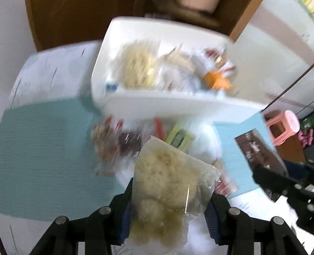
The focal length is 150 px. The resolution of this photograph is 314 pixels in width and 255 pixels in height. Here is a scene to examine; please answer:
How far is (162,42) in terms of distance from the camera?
0.371 meters

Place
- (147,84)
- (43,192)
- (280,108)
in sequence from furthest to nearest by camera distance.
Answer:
(280,108)
(147,84)
(43,192)

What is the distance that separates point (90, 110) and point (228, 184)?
287 mm

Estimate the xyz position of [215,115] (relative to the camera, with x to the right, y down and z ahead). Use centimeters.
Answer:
(11.6, -2.6, 28.9)

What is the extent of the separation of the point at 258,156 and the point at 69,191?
0.834ft

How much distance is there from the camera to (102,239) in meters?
0.054

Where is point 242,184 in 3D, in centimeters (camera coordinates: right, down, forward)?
(16.4, 10.6, 24.8)

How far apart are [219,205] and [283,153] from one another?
161.3 cm

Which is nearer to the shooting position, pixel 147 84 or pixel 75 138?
pixel 75 138

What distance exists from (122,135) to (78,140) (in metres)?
0.079

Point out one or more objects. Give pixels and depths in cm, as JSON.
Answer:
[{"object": "pale snack bag", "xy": [166, 186], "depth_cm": 9.0}]

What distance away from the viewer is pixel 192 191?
89 millimetres

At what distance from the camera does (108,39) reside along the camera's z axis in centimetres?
25.5

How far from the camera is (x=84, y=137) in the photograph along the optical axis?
0.240 metres

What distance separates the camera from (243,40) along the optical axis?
543 mm

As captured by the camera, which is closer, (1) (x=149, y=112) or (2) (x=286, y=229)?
(2) (x=286, y=229)

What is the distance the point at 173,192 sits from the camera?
0.288 feet

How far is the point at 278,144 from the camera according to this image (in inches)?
43.24
